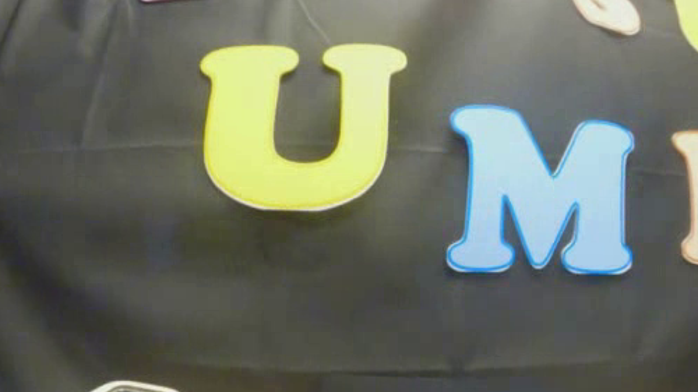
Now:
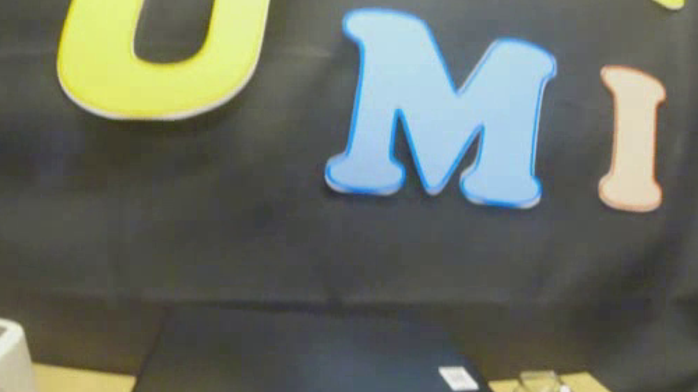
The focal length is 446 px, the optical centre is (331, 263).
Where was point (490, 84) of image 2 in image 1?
[580, 164]
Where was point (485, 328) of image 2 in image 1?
[593, 386]
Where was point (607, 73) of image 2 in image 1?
[678, 138]
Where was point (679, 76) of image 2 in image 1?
out of view
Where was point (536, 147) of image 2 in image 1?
[624, 217]
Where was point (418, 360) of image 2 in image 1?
out of view
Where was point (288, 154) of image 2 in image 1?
[413, 240]
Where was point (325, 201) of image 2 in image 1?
[447, 281]
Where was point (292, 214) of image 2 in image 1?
[418, 293]
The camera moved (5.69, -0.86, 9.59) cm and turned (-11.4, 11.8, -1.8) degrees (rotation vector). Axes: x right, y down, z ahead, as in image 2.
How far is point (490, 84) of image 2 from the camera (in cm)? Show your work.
Match in image 1: (580, 164)
Lens distortion: too large to triangulate
Depth by eye ≈ 63.0 cm
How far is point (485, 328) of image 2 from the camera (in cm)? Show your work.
Match in image 1: (593, 386)
Lens distortion: too large to triangulate
Depth by eye ≈ 74.5 cm
